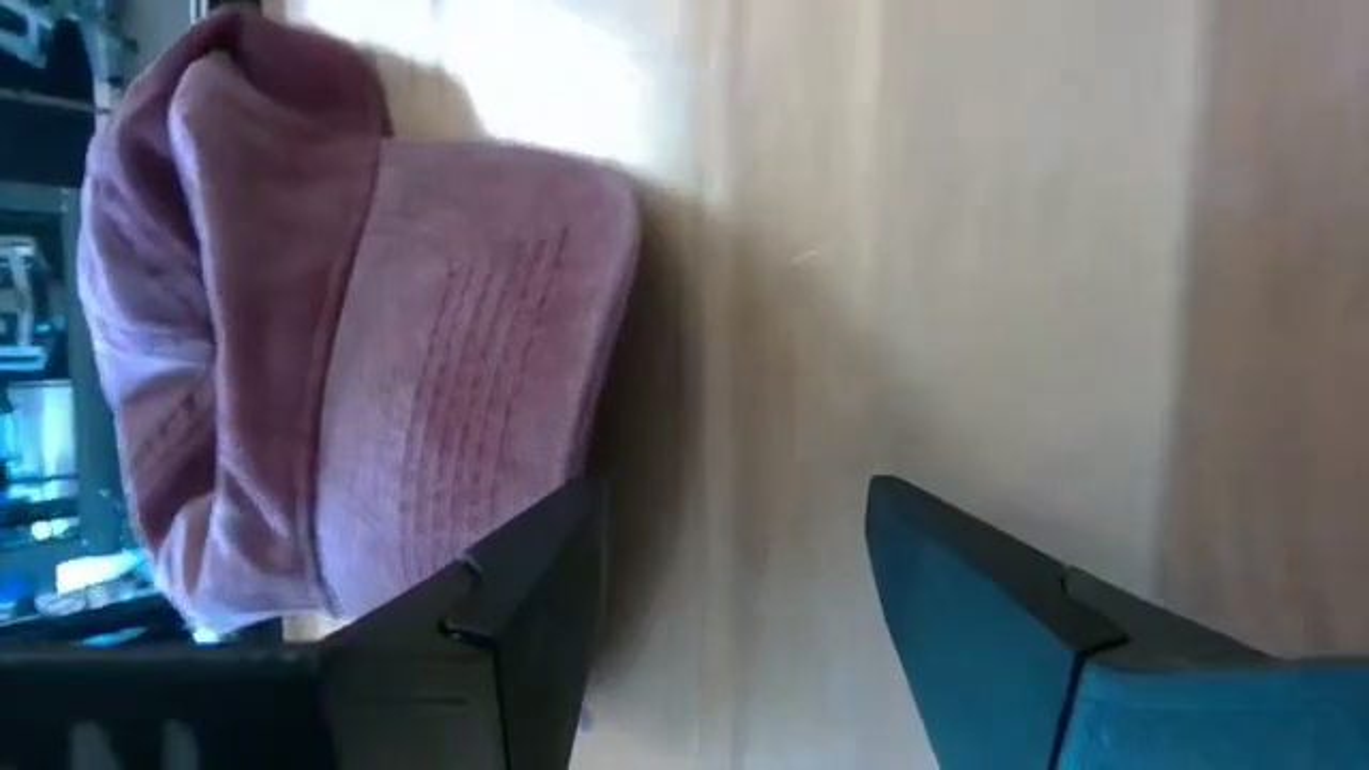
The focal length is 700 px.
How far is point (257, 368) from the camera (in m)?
0.157
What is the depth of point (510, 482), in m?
0.130
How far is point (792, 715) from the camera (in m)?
0.136
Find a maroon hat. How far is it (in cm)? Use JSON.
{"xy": [366, 364], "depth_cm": 15.1}
